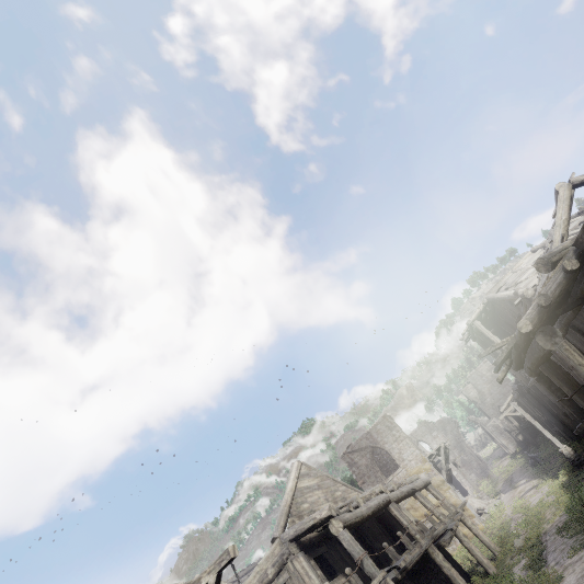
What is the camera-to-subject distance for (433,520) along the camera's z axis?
52.4 feet

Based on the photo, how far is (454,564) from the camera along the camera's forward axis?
18.1 meters

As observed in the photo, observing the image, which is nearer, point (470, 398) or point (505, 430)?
point (505, 430)

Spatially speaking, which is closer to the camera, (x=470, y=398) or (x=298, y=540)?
(x=298, y=540)

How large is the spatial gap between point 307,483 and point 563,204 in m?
16.5

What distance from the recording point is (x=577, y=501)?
40.0ft

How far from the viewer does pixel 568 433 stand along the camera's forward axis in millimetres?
25269

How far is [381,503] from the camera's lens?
14250 mm

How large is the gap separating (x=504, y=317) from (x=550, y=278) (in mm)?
20014

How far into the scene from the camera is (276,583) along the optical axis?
12.1 m

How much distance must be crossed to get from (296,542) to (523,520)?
13.1m

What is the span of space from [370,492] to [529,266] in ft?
58.4

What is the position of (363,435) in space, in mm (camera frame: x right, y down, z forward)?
(6814, 13621, 31936)

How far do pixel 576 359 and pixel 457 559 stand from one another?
78.5 ft

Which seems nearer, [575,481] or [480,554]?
[480,554]

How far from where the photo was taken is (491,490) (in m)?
35.3

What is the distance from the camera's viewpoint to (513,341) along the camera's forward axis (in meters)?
8.75

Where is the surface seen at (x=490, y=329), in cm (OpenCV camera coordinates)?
(1802, 346, 3040)

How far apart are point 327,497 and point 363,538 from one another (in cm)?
242

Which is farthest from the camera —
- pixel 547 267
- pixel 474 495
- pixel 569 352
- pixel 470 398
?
pixel 470 398

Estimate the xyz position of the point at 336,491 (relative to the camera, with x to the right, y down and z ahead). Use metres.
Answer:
(2.41, 10.49, 17.68)

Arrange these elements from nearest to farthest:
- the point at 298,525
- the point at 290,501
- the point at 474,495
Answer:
the point at 298,525 → the point at 290,501 → the point at 474,495

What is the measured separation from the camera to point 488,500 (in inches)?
1208
